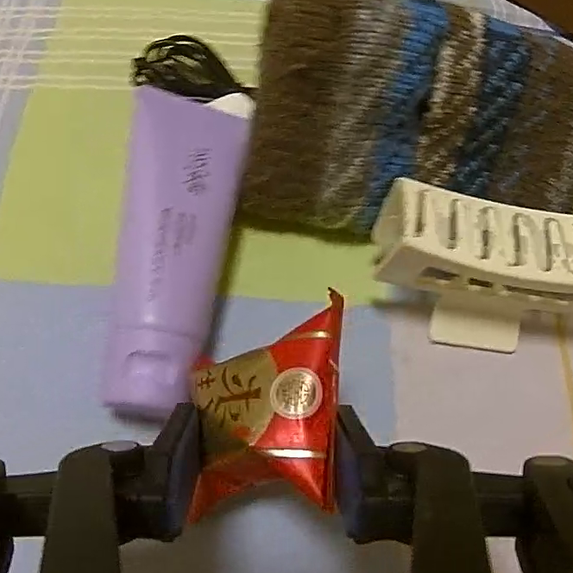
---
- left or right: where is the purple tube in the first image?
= left
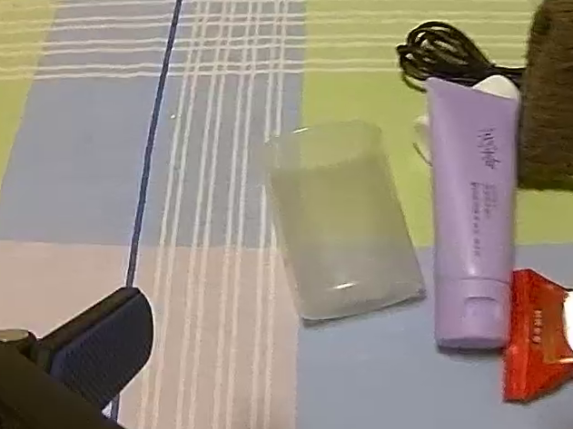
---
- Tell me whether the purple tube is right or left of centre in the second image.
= right
